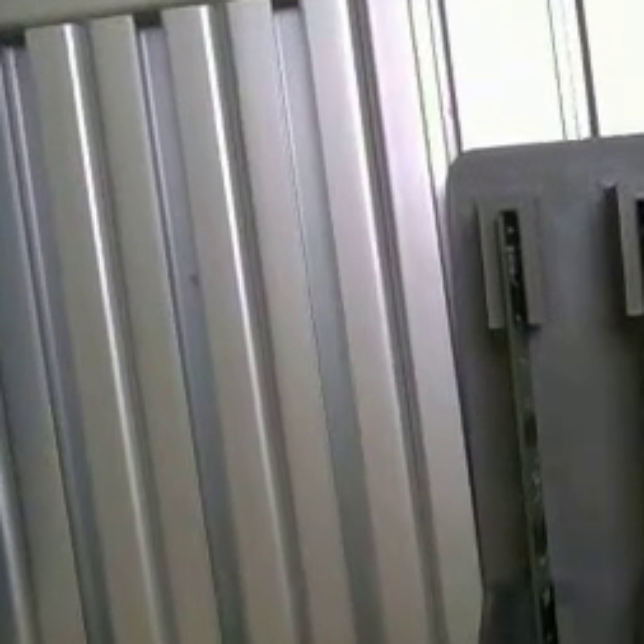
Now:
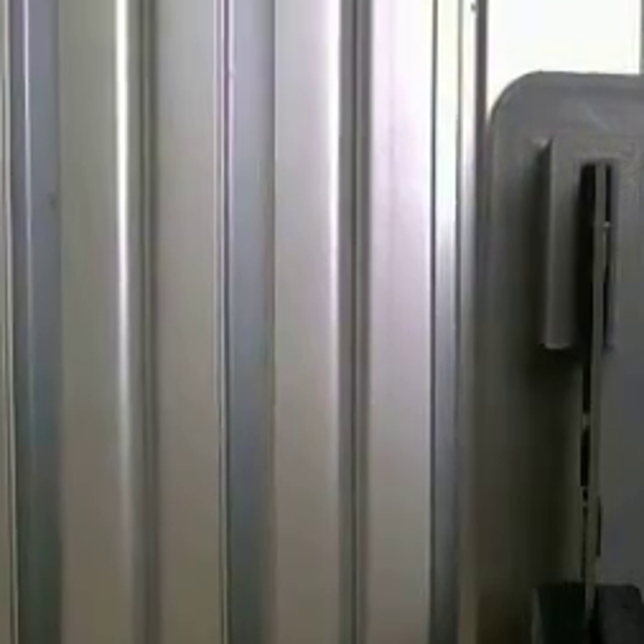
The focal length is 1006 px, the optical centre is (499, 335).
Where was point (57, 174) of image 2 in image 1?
[196, 255]
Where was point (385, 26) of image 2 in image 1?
[389, 135]
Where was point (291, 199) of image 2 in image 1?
[343, 253]
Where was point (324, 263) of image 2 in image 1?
[369, 291]
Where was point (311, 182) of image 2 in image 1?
[354, 240]
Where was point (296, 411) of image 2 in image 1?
[363, 387]
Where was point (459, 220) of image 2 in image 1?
[451, 253]
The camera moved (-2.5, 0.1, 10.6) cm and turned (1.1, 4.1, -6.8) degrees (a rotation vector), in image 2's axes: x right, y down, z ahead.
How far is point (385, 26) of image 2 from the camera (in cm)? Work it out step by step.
In image 1: (389, 135)
Lens distortion: small
Corrected for the turn = (389, 135) rotated by (-1.1, -4.1, 6.8) degrees = (340, 137)
Shift in y = 137 − 26 = 111 px
Pixels from centre = 137 − 335 = -198 px
Depth = (focal length × move down − pixels from centre × move ahead) ÷ shift = (1006 × 0.1 − (-198) × 10.6) ÷ 111 = (100.6 − (-2098.8)) ÷ 111 = 2199.4 ÷ 111 = 19.8 cm
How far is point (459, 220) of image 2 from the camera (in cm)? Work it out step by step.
In image 1: (451, 253)
Lens distortion: small
Corrected for the turn = (451, 253) rotated by (-1.1, -4.1, 6.8) degrees = (388, 263)
Shift in x = 388 − 459 = -71 px
Pixels from centre = 388 − 499 = -111 px
Depth = (focal length × move right − pixels from centre × move ahead) ÷ shift = (1006 × (-2.5) − (-111) × 10.6) ÷ (-71) = (-2515 − (-1176.6)) ÷ (-71) = -1338.4 ÷ (-71) = 18.9 cm
